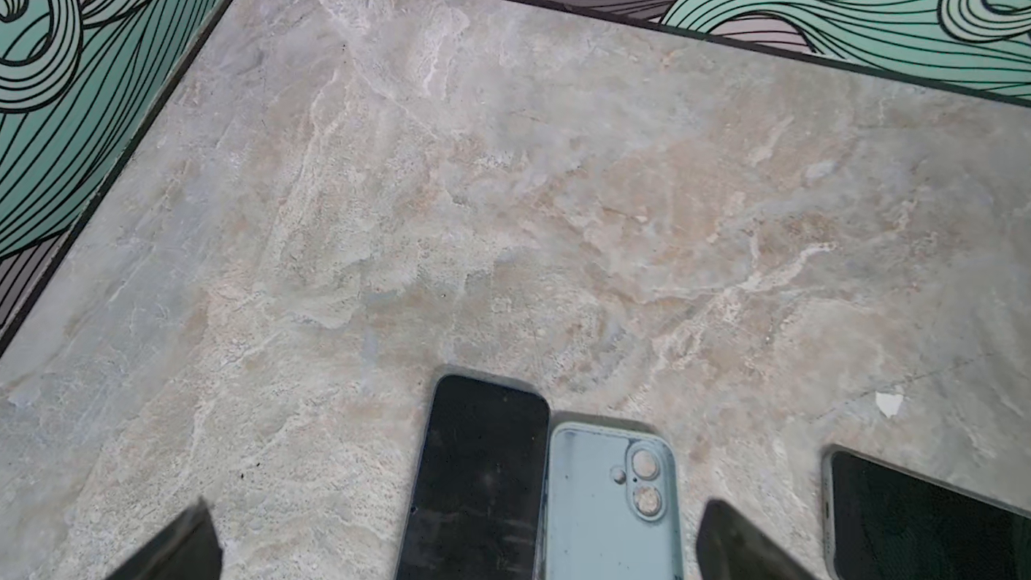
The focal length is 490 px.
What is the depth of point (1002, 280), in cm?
37.3
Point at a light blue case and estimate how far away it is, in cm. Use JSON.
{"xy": [612, 572], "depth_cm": 26.6}
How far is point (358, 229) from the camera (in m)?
0.36
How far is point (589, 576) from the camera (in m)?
0.26
